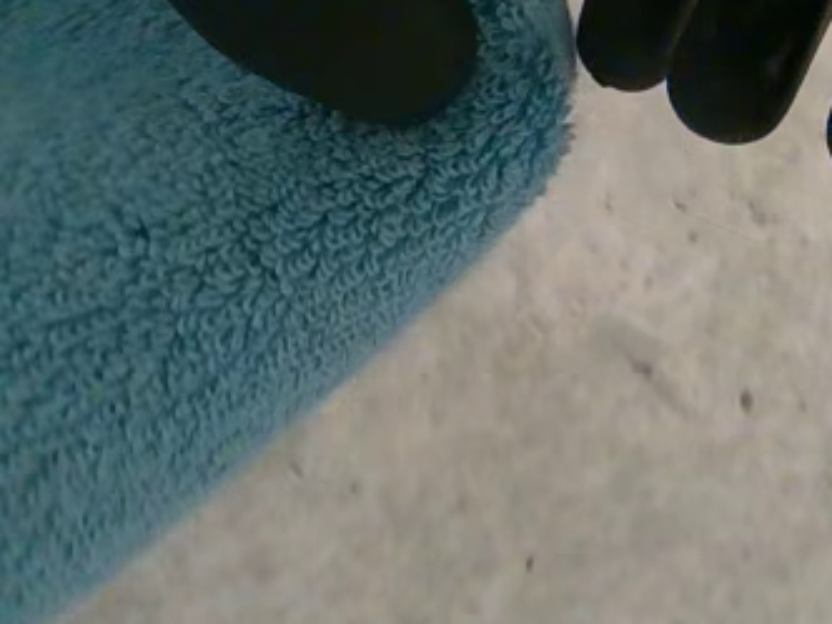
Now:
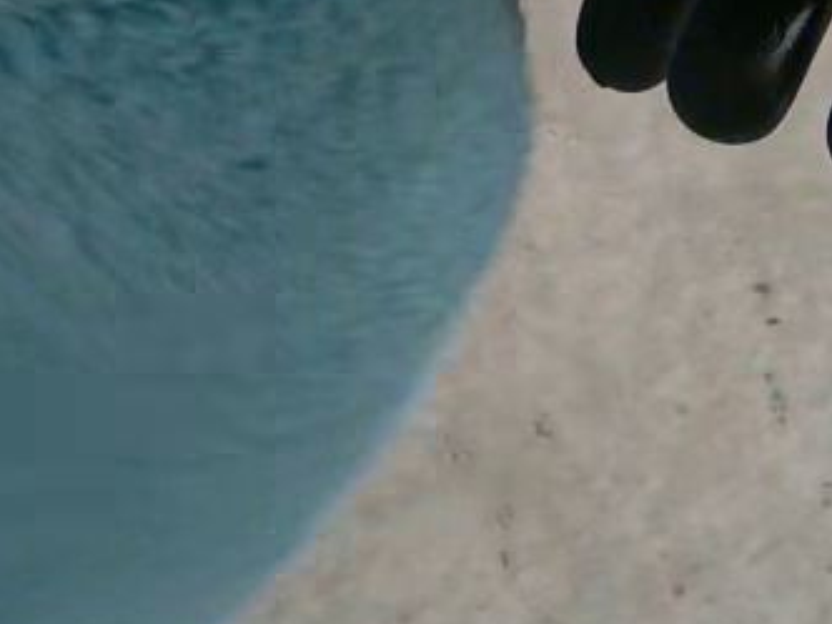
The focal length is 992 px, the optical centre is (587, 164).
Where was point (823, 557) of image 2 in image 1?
out of view
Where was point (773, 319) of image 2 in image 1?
out of view
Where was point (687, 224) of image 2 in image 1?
out of view
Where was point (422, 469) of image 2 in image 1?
[813, 517]
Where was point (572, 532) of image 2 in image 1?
out of view
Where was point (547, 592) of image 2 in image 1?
out of view
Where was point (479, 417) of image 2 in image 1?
out of view
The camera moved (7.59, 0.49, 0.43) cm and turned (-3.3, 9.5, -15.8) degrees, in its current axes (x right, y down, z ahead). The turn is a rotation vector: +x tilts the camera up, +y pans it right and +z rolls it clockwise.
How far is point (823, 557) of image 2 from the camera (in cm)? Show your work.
Same point in image 1: out of view, so can't triangulate
Depth by eye ≈ 67.7 cm
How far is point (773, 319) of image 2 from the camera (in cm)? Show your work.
Same point in image 1: out of view, so can't triangulate
Depth by eye ≈ 69.2 cm
